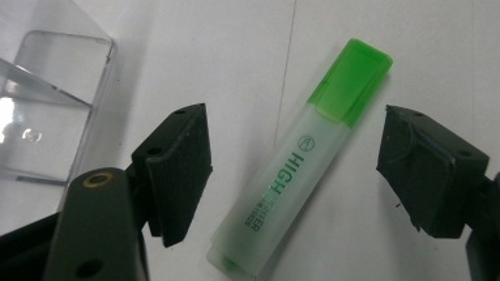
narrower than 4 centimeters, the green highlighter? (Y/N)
Y

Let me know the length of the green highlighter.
roughly 11.9 centimeters

